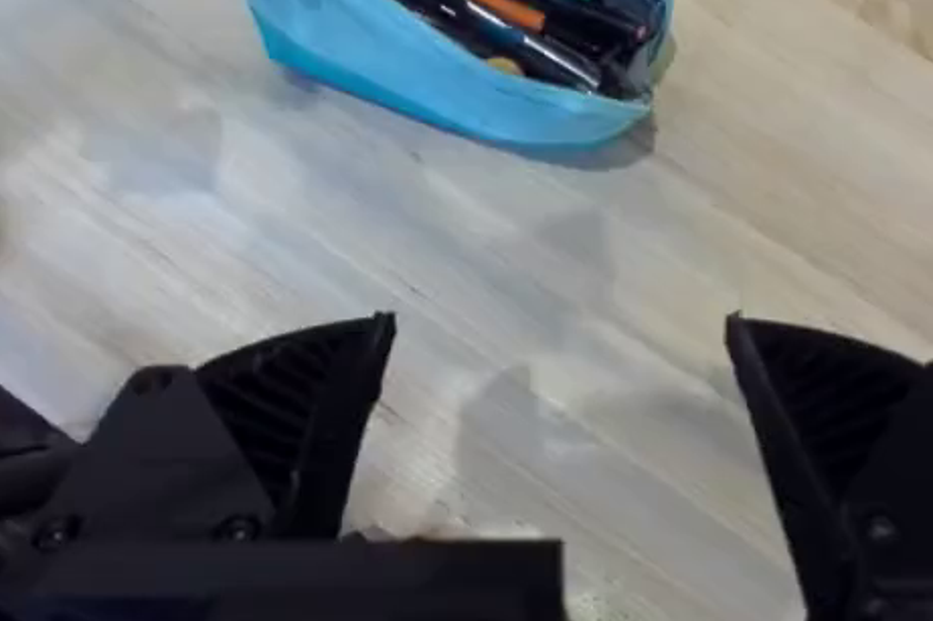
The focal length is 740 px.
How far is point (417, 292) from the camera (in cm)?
41.8
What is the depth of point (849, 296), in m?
0.41
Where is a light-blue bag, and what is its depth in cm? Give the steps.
Position in the image: (345, 35)
Opposite edges: (260, 30), (666, 30)
Size in the image = 666 − 260 = 406 px
Actual size ≈ 22.1 cm
Distance from the camera = focal length × actual size ÷ size in the image = 740 × 22.1 ÷ 406 = 40.3 cm
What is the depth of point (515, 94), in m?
0.37
